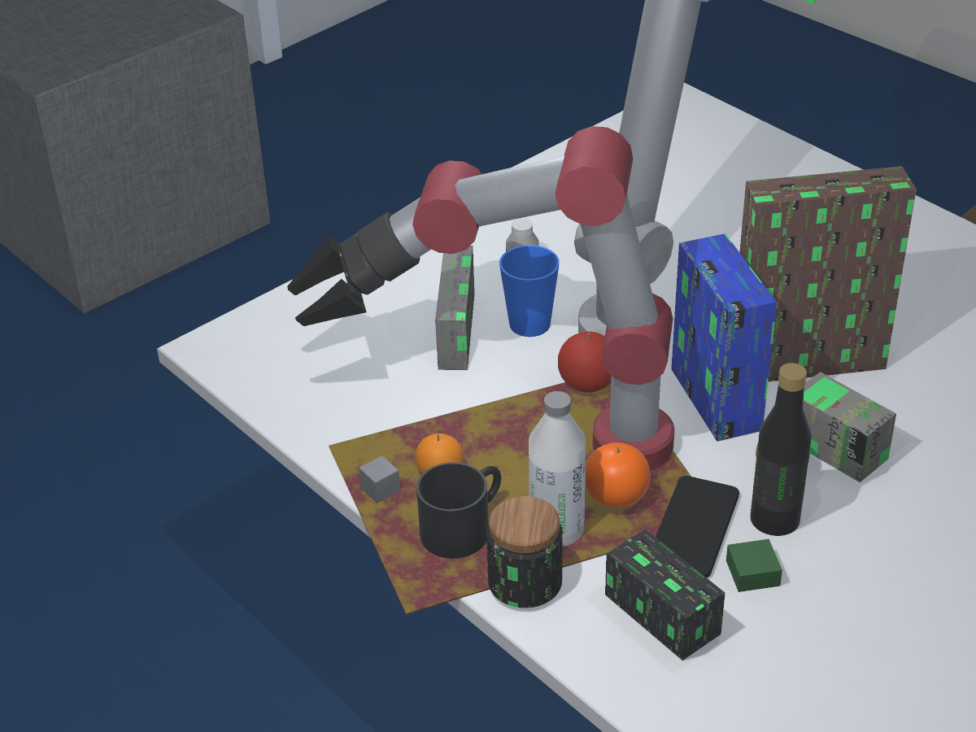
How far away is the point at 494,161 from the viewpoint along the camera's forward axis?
430.5cm

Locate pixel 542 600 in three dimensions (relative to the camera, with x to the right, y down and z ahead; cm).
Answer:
(6.2, 26.8, 186.8)

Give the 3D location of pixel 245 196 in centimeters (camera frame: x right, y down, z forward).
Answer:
(-59.4, -41.5, 400.1)

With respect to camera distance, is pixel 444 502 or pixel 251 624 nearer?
pixel 444 502

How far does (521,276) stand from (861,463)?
1.798 feet

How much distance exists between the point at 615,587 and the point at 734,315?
36.2 cm

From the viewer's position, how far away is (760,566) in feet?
6.19

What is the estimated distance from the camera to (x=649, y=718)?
1.75 meters

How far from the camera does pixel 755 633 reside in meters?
1.84

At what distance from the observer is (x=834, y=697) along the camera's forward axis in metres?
1.77

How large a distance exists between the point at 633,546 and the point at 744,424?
31.2cm

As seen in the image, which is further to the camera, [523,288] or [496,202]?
[523,288]

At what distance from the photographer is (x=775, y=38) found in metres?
4.78

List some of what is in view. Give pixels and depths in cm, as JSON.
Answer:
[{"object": "box", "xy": [722, 336], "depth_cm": 199.3}]

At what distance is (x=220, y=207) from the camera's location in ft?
13.01

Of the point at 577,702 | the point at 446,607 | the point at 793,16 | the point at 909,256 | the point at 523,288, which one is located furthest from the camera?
the point at 793,16

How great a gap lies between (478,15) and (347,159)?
86.8 centimetres

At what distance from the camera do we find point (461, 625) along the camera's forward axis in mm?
3061
